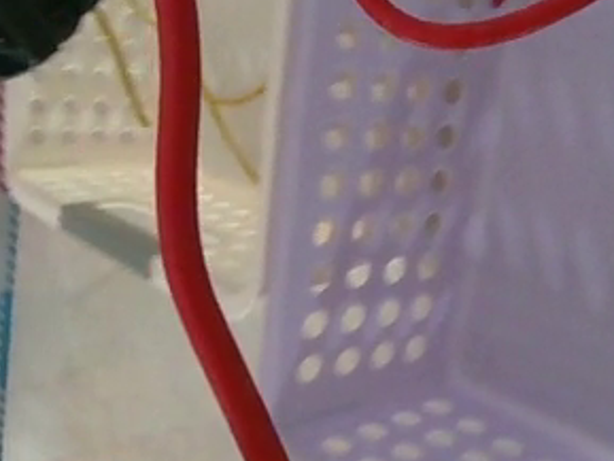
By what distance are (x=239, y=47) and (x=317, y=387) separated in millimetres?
183

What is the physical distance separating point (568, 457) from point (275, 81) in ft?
0.48

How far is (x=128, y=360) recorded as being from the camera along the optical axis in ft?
1.65

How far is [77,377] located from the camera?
558 mm

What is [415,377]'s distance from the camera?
0.29 meters

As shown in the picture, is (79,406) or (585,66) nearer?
(585,66)

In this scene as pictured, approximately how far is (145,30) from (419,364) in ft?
0.76

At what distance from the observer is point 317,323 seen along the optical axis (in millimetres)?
261

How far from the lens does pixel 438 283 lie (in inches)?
11.35

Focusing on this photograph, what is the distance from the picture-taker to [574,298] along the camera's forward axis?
0.26 m

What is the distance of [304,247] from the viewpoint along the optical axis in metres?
0.25

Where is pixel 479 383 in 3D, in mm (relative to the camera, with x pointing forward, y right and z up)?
(293, 61, -54)

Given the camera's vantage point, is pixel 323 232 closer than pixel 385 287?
Yes

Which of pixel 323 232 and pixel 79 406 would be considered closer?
pixel 323 232

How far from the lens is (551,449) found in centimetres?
26.1

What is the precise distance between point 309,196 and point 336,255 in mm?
24

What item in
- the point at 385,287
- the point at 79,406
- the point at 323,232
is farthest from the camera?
the point at 79,406

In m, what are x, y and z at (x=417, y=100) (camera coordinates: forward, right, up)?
(0.259, 0.035, 0.040)

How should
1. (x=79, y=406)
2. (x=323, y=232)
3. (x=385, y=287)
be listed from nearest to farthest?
(x=323, y=232) → (x=385, y=287) → (x=79, y=406)

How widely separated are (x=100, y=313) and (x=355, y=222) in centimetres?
30.9

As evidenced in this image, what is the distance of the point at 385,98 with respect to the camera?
25.1 cm

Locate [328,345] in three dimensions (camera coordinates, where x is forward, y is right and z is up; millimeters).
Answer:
(266, 7, -37)

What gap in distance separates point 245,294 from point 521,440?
101 mm
